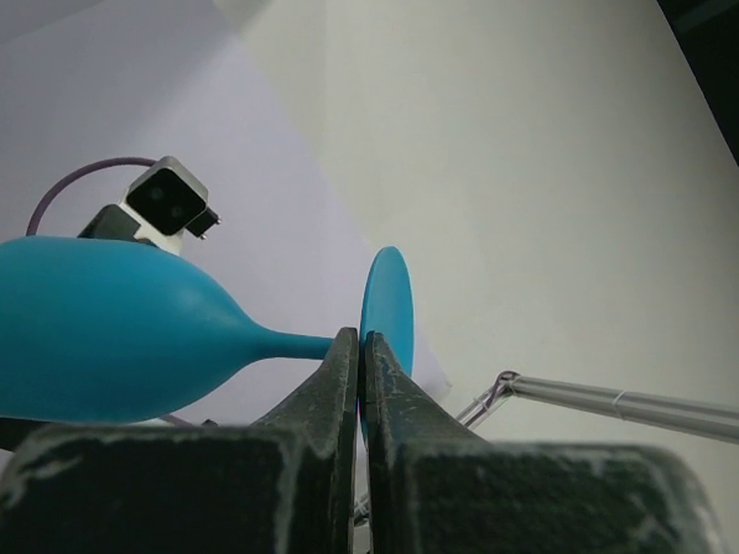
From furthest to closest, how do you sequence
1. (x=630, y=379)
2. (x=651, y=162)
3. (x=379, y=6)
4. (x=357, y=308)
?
(x=651, y=162)
(x=630, y=379)
(x=379, y=6)
(x=357, y=308)

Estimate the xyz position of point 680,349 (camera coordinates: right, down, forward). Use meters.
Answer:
(0.798, 0.186, 1.232)

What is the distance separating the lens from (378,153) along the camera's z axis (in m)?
1.01

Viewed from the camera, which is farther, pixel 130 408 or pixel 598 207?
pixel 598 207

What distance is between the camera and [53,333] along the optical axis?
13.2 cm

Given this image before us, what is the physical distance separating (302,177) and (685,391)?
1.09m

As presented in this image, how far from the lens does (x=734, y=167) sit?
1343 millimetres

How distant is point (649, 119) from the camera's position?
126.1 centimetres

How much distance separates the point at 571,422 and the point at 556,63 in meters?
0.86

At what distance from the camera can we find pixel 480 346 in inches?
41.65

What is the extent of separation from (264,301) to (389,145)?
0.42m

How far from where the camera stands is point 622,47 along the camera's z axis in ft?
4.08

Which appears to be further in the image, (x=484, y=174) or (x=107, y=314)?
(x=484, y=174)

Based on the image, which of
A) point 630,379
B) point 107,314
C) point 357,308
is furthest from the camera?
point 630,379

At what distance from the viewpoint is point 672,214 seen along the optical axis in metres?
1.27

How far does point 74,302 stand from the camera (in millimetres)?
137

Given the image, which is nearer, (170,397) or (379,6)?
(170,397)

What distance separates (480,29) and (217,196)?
72.4 centimetres

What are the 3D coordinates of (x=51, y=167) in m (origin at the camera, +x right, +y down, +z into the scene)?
(-0.540, -0.186, 0.810)

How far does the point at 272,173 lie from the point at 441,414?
2.892ft

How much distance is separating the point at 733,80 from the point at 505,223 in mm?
1050

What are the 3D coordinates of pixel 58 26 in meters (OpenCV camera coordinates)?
(-0.543, -0.438, 0.832)

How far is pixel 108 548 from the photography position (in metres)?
0.03
